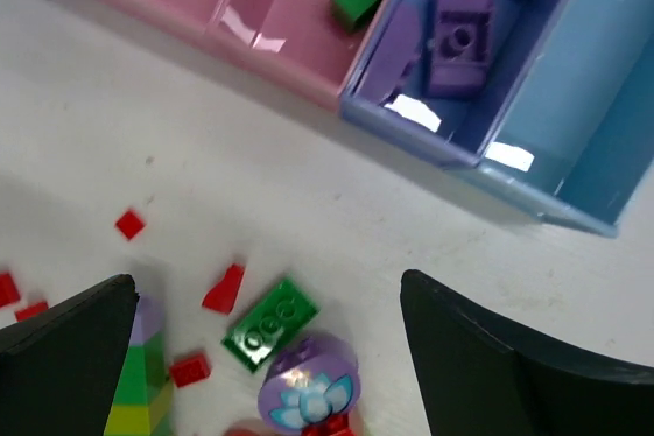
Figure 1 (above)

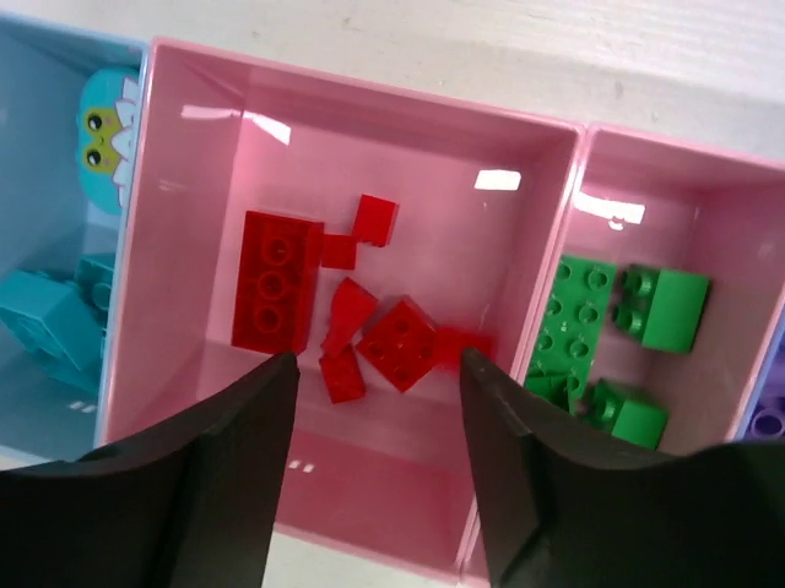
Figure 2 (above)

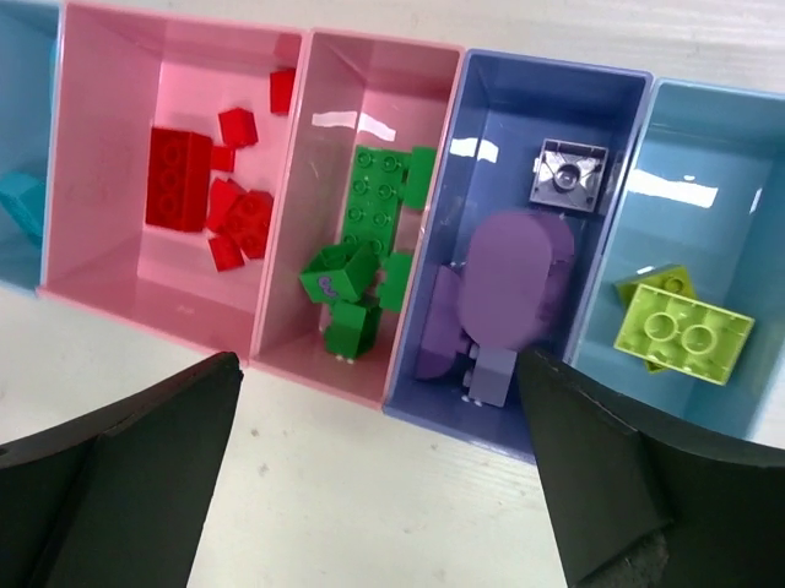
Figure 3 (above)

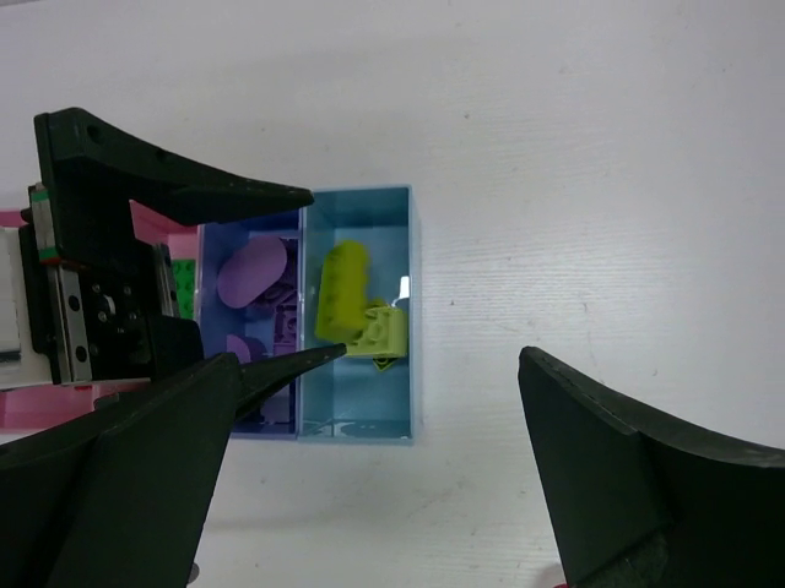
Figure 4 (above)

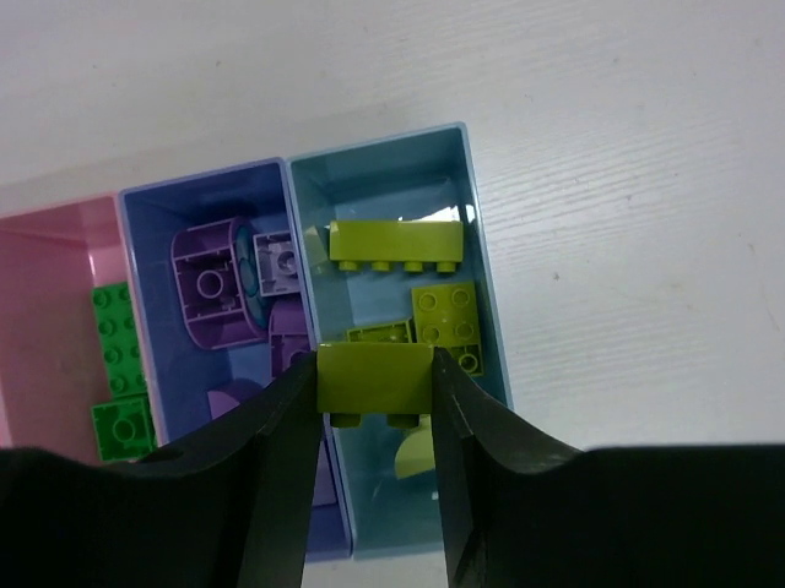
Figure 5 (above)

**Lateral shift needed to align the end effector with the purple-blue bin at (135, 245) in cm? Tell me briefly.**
10.3 cm left or so.

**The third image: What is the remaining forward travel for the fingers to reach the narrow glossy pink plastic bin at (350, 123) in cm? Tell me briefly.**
17.6 cm from the fingertips.

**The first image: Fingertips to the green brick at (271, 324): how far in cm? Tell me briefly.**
Around 16.5 cm, I'd say.

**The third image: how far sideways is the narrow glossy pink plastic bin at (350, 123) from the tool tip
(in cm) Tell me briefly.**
Roughly 2.0 cm left.

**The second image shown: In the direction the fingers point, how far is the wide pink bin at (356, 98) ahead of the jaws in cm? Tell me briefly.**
Looks like 8.4 cm.

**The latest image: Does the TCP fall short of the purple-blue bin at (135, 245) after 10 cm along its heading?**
No.

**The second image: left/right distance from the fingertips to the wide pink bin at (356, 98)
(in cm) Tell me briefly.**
Estimate: 0.8 cm left.

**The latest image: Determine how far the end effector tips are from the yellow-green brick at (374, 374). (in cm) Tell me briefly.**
1.2 cm in a straight line.

